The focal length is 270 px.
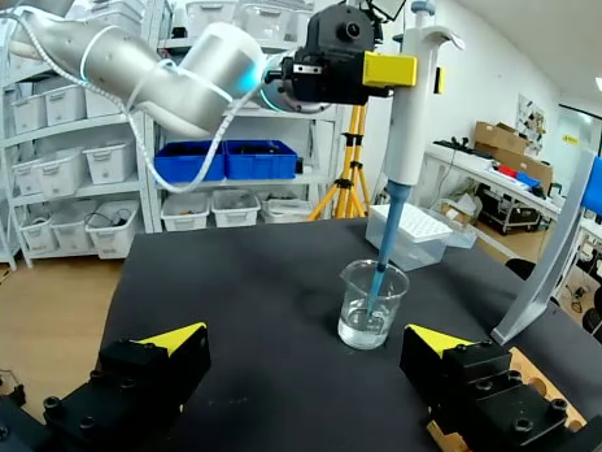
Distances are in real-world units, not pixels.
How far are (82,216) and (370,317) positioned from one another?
1924 mm

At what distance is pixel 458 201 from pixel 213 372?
2.931 meters

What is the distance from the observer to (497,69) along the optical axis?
2.453 metres

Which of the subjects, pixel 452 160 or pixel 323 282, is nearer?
pixel 323 282

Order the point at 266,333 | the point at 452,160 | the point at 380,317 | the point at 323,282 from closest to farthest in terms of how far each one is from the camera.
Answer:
1. the point at 380,317
2. the point at 266,333
3. the point at 323,282
4. the point at 452,160

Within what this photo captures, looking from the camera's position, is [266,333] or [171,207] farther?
[171,207]

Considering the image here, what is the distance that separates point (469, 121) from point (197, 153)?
294.5cm

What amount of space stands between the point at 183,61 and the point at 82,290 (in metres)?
1.607

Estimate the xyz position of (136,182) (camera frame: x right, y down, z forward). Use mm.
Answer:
(-983, -264, 1415)

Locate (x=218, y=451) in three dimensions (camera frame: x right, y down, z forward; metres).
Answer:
(-0.068, 0.181, 0.157)

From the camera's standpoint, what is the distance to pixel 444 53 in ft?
7.167

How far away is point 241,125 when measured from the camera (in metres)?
1.984

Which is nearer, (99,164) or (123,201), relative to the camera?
(99,164)

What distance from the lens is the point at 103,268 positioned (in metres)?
1.450

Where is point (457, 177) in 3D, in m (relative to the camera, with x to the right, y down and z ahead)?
(1.810, -0.575, 2.777)

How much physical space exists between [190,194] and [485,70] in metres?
3.566

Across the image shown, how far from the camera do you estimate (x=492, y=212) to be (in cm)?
264.8

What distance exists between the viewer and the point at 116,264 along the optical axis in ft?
4.938

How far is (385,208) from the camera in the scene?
0.489 metres

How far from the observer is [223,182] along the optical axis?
1.548m

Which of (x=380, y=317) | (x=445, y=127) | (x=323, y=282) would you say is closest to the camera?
(x=380, y=317)

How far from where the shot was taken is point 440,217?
1.848ft

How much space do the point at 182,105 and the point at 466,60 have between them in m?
3.331
